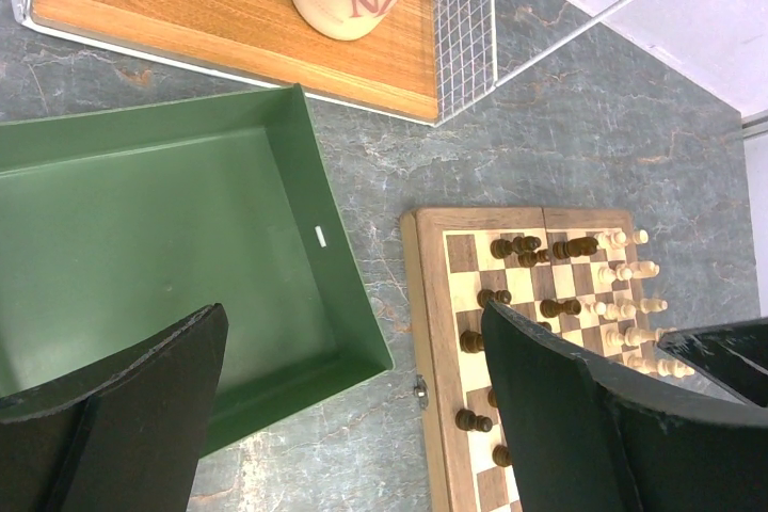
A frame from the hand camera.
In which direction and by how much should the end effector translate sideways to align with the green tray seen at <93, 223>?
Left by 15.4 cm
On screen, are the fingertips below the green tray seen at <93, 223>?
Yes
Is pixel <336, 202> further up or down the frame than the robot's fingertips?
Up
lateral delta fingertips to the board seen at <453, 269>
Right by 7.7 cm
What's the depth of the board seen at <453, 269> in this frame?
Around 36.4 cm
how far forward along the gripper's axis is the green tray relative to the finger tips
Around 10.6 cm
